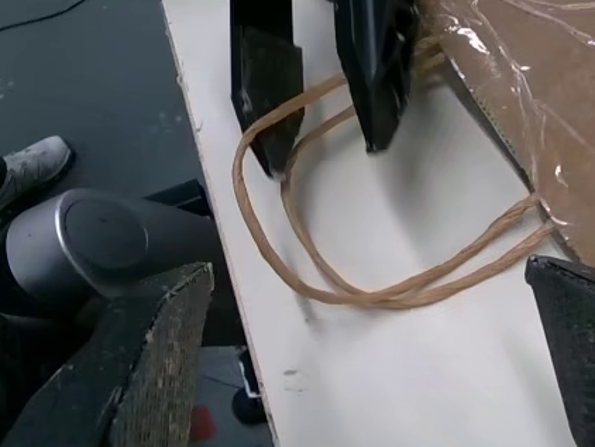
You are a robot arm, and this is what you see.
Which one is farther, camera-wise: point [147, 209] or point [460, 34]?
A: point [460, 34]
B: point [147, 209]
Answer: B
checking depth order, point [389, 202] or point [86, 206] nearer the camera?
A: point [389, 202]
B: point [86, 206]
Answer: A
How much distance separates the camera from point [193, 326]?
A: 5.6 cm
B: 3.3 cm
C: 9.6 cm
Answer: C
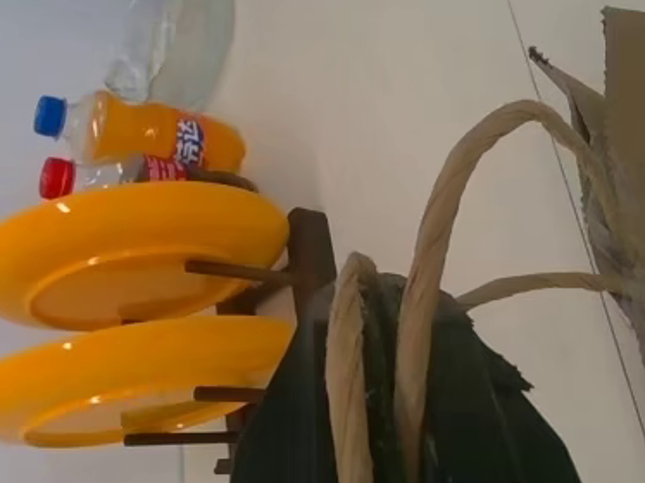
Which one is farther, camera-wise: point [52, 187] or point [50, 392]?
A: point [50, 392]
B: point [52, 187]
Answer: B
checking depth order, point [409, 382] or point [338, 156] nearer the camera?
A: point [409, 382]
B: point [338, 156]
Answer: A
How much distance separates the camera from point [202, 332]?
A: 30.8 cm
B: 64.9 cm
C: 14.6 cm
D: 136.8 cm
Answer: A
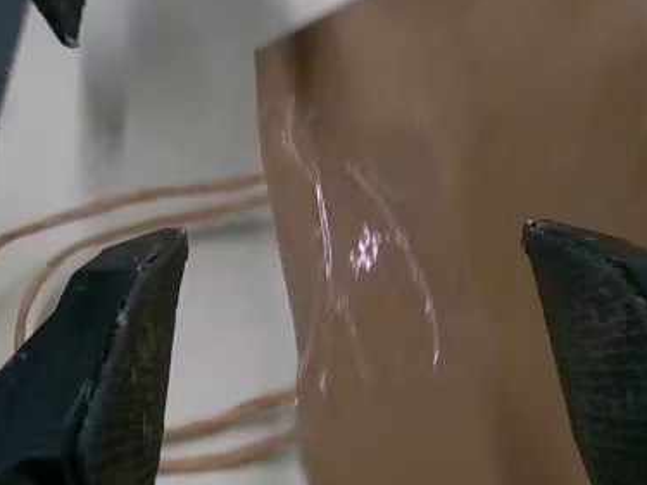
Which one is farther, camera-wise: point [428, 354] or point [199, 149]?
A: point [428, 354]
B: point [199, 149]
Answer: B
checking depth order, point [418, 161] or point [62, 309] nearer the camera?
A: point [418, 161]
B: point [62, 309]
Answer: B
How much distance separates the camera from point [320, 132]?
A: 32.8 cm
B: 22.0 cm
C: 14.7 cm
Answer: B
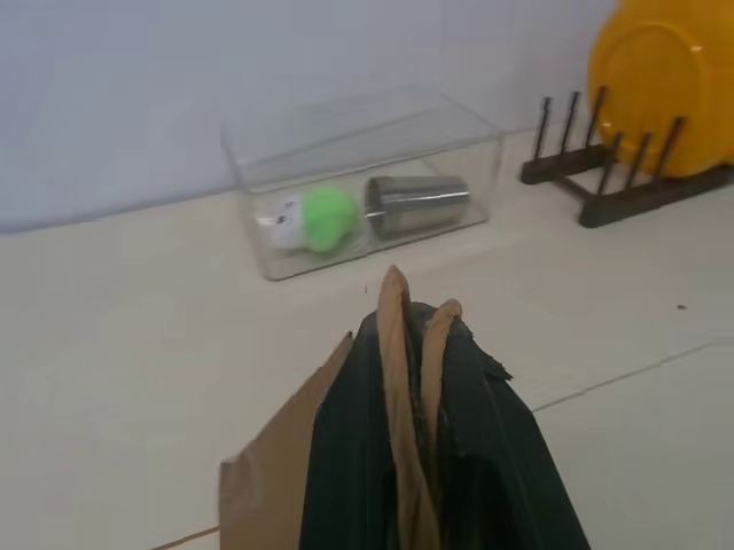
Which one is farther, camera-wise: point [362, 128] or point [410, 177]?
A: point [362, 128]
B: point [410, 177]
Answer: A
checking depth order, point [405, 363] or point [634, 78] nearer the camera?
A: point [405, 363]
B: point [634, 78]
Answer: A
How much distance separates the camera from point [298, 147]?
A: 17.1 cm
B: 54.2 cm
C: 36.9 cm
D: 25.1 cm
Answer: B
